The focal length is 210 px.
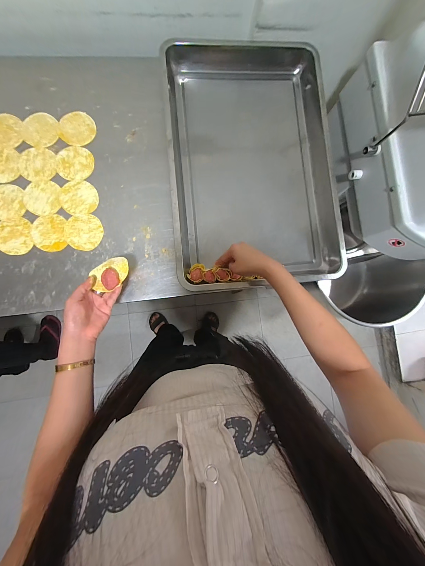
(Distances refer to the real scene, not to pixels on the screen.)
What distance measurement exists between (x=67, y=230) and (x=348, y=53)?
2.965 feet

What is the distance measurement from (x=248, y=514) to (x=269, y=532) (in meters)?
0.013

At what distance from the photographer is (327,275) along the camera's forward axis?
19.09 inches

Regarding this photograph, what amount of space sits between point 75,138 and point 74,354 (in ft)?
1.599

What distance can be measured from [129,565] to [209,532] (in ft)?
0.151

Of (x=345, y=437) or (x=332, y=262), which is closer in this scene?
(x=345, y=437)

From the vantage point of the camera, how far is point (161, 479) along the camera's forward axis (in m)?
0.144

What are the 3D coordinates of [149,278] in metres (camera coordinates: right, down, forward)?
(-0.147, -0.010, 0.489)

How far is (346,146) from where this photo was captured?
0.611 meters

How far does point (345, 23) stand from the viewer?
57.1cm

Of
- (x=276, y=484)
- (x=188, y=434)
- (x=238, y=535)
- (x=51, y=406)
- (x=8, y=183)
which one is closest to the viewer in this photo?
(x=238, y=535)

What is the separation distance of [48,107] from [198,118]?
1.146 feet

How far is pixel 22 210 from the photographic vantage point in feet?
1.522

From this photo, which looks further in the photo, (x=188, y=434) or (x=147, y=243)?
(x=147, y=243)

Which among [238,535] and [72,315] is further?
[72,315]

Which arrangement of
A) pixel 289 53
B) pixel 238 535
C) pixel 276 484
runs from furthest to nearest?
pixel 289 53 → pixel 276 484 → pixel 238 535

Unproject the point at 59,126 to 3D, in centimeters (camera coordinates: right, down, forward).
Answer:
(-35.6, -36.3, 48.9)

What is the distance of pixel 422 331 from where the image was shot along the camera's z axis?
4.001ft

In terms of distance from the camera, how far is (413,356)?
3.990 ft

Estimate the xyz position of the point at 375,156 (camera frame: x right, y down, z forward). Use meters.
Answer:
(0.408, -0.317, 0.525)

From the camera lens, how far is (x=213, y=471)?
0.146 metres

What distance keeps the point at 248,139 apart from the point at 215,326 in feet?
3.099

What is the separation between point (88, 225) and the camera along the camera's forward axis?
0.478m
